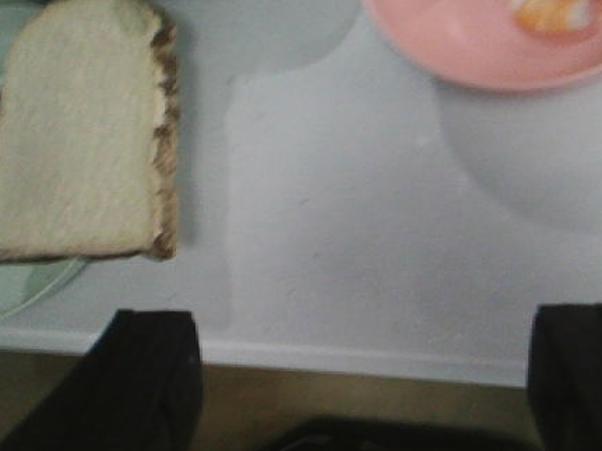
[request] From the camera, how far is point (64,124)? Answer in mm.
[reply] Somewhere near 341 millimeters.
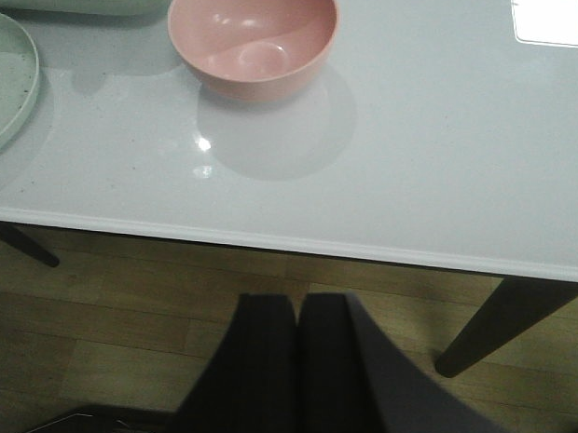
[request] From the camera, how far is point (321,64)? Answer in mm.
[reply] Somewhere near 350 millimeters.
